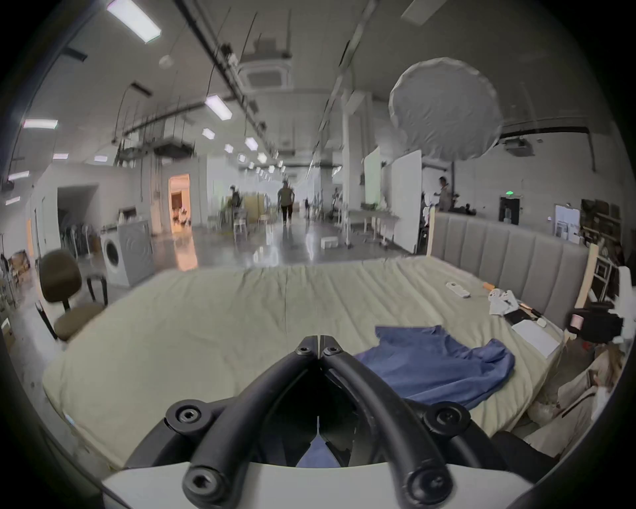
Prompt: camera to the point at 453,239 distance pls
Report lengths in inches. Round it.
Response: 41 in

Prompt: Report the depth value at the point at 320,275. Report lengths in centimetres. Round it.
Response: 100 cm

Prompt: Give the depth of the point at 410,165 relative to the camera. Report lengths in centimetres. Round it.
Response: 275 cm

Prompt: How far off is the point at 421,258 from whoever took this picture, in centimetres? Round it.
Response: 124 cm

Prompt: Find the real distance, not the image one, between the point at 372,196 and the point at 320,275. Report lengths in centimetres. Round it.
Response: 382 cm

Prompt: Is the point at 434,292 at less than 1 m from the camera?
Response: Yep

